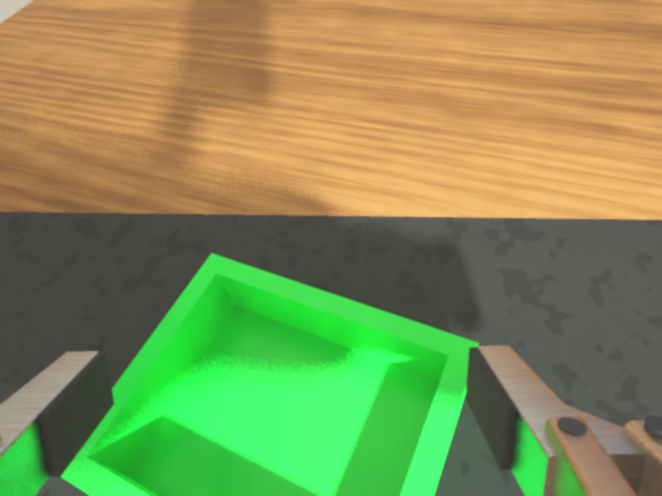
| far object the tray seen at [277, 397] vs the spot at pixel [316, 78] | the spot at pixel [316, 78] |
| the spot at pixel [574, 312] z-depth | 16 cm |
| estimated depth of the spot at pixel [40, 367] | 18 cm |
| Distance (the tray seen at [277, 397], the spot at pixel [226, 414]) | 2 cm |
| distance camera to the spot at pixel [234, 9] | 34 cm |
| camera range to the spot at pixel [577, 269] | 17 cm |
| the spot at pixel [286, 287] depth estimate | 16 cm |
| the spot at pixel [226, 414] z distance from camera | 15 cm |
